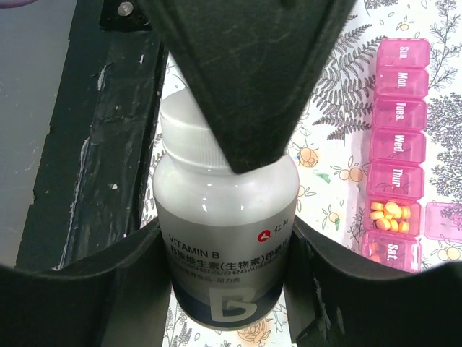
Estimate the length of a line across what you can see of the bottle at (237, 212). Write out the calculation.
Physical size ≈ 4.4 cm
Opposite edges: (156, 204), (293, 218)
Size in pixels = √((293 − 156)² + (218 − 204)²) = 138 px
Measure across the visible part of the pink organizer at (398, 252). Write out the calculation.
Physical size ≈ 4.4 cm
Opposite edges: (362, 243), (420, 257)
Size in pixels = √((420 − 362)² + (257 − 243)²) = 60 px
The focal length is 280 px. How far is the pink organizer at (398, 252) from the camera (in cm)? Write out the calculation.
Depth = focal length × physical size ÷ size in pixels = 280 × 4.4 ÷ 60 = 20.5 cm
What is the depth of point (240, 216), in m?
0.08
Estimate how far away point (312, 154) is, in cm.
25.9
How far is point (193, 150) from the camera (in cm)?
7.3
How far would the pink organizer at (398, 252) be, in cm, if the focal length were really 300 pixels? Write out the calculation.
Depth = focal length × physical size ÷ size in pixels = 300 × 4.4 ÷ 60 = 22.0 cm
